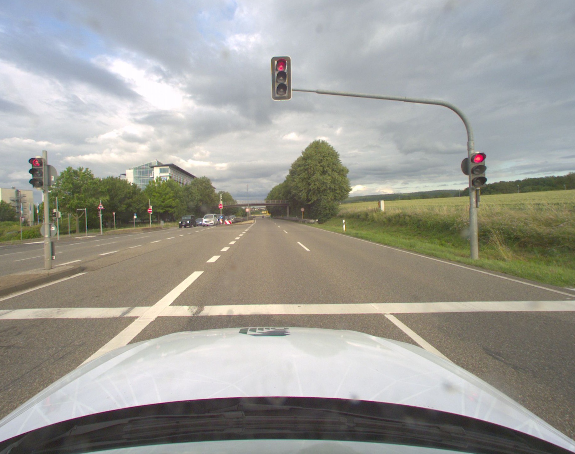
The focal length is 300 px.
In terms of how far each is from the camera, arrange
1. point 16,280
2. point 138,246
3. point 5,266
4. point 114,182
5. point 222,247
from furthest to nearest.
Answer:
point 114,182, point 138,246, point 222,247, point 5,266, point 16,280

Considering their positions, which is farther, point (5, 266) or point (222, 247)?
point (222, 247)

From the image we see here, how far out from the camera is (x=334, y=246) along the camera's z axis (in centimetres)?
1442

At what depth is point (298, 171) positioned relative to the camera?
4836 centimetres

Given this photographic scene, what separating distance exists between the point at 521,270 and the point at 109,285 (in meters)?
9.73

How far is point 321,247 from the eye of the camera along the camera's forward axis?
14245 millimetres

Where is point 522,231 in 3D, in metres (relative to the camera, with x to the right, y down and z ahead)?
(9.04, 0.15, 12.70)

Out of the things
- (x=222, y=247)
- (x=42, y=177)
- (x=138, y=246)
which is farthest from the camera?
(x=138, y=246)

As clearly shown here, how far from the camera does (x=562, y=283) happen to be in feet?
22.7

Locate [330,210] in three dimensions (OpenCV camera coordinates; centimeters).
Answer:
(647, -258, 4760)

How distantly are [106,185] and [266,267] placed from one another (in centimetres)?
5590

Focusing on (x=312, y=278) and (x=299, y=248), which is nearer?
(x=312, y=278)

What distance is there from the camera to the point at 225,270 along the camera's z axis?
27.5 ft

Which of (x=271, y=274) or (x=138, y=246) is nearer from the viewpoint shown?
(x=271, y=274)

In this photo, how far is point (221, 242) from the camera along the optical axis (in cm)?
1696

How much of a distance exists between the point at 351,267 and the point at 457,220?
450 inches

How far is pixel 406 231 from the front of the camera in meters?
21.5

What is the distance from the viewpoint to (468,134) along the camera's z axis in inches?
419

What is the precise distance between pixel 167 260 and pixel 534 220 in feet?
46.9

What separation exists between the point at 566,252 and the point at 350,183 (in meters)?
37.6

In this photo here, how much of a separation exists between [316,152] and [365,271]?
1672 inches

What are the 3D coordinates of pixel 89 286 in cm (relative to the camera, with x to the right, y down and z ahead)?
(-442, 131, 645)

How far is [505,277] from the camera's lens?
748 centimetres
